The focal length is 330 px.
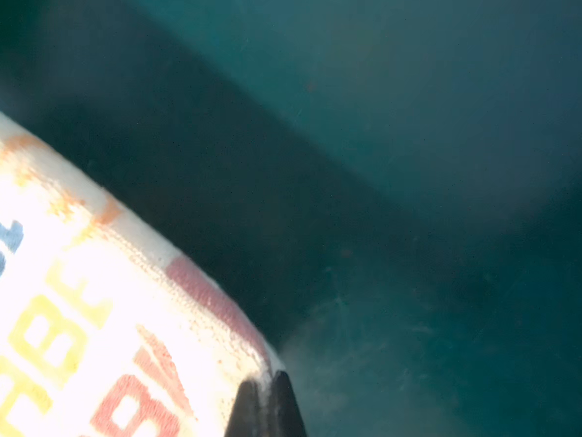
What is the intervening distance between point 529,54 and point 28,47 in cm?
24.8

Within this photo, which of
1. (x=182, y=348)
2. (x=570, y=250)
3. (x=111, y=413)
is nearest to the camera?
(x=182, y=348)

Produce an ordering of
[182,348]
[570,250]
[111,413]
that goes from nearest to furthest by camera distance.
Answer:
[182,348], [111,413], [570,250]

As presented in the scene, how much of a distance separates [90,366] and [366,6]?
0.20 m

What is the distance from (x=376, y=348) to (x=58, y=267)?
14.9 cm

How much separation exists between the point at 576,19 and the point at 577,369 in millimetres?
142

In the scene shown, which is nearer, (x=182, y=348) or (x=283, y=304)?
(x=182, y=348)

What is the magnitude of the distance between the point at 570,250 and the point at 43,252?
230mm

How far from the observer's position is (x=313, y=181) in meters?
0.16

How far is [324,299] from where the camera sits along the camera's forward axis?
165 mm

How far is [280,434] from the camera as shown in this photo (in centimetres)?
7.3

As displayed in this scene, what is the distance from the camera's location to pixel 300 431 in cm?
7.6

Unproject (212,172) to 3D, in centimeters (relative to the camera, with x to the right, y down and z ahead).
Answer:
(-4.0, -2.2, 16.4)

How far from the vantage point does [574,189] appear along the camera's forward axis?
161 millimetres

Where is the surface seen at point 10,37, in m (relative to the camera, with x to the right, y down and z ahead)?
(-0.156, -0.094, 0.163)

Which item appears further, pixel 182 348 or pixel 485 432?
pixel 485 432

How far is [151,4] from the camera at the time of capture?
16.1cm

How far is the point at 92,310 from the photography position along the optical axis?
0.13m

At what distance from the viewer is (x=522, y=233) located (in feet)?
0.53

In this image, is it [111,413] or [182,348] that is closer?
[182,348]

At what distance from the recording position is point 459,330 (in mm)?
164

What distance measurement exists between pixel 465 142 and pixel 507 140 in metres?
0.02

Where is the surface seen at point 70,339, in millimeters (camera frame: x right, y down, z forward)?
(-98, 50, 136)
